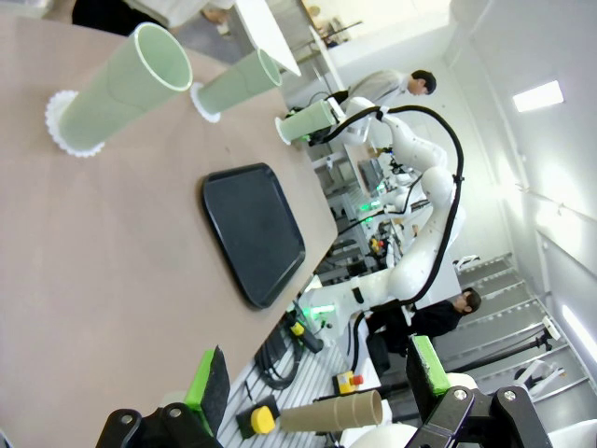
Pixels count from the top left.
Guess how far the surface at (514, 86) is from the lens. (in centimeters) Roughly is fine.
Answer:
About 297 cm.
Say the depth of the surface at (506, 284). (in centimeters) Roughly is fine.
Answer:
About 445 cm.
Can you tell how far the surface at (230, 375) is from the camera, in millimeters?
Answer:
About 475 mm.
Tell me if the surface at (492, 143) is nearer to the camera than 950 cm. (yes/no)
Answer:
Yes.
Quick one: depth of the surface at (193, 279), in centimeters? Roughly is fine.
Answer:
About 48 cm.
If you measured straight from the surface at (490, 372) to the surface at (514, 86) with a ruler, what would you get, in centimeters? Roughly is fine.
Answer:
About 313 cm.
